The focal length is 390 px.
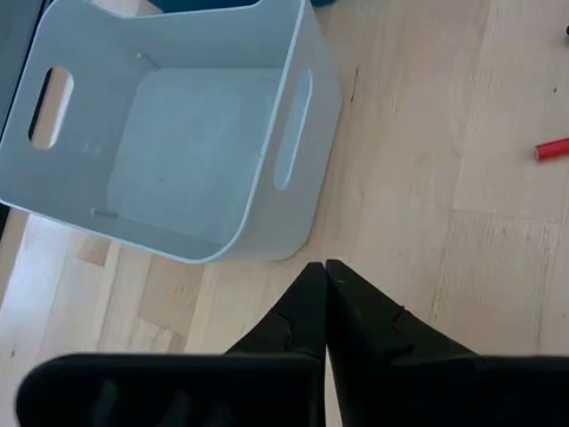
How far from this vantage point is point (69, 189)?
0.904ft

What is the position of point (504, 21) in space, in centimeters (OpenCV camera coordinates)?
(11.7, -10.2, 20.4)

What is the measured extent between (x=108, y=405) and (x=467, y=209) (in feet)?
0.633

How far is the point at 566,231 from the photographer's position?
17.4 centimetres

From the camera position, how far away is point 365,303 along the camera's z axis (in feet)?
0.261

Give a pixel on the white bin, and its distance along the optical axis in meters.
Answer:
[159,154], 0.288 meters

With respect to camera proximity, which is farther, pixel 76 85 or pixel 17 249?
pixel 17 249

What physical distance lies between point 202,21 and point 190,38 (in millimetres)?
24

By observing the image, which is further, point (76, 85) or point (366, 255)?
point (76, 85)

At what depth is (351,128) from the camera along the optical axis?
0.230 metres

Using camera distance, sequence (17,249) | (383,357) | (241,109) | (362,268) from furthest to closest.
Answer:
(17,249) > (241,109) > (362,268) > (383,357)

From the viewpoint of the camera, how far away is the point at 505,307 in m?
0.178

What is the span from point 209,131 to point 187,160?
0.086 feet

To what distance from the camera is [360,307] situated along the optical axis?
0.078m

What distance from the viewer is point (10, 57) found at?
205.7 centimetres

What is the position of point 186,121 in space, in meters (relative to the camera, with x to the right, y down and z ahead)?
(-0.072, -0.068, 0.283)

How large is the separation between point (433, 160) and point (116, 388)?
20.1cm

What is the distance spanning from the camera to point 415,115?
0.706 ft
